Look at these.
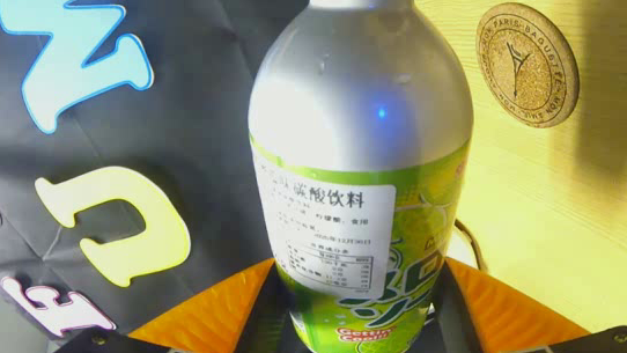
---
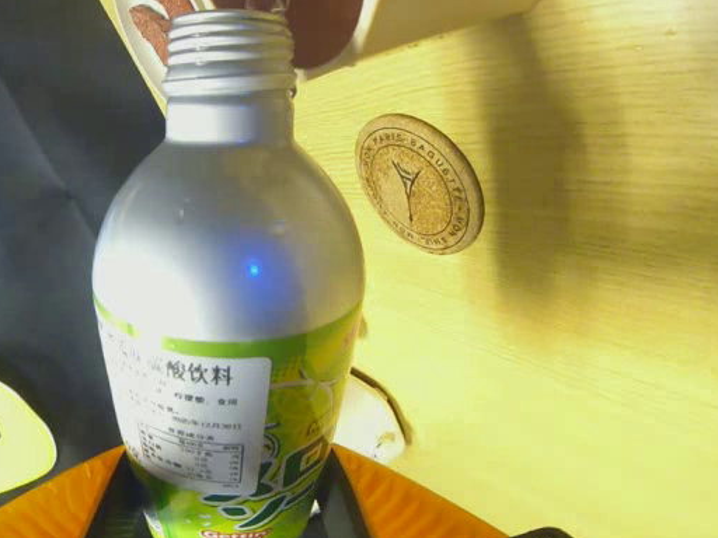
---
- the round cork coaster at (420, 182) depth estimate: 28.8 centimeters
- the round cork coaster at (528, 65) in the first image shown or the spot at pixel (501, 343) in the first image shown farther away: the round cork coaster at (528, 65) in the first image shown
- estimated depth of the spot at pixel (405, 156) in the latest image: 27.9 centimeters
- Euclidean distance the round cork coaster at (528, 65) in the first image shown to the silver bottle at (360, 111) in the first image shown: 22.0 centimeters
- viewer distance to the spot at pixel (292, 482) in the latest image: 10.6 centimeters
